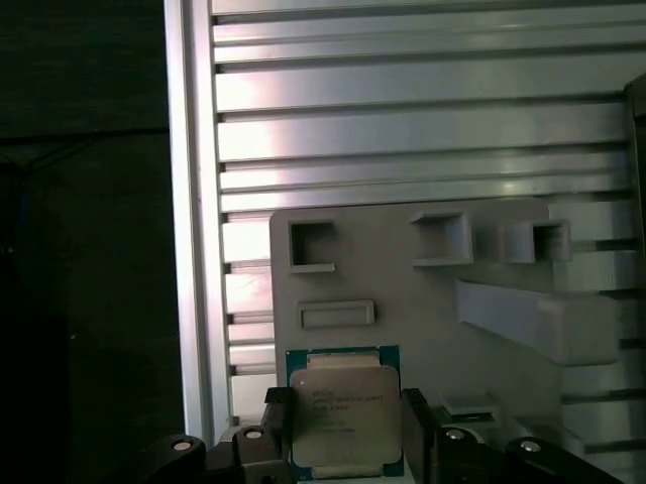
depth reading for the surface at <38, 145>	108cm.
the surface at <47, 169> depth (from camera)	116cm.
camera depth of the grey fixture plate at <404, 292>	31cm.
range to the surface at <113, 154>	116cm.
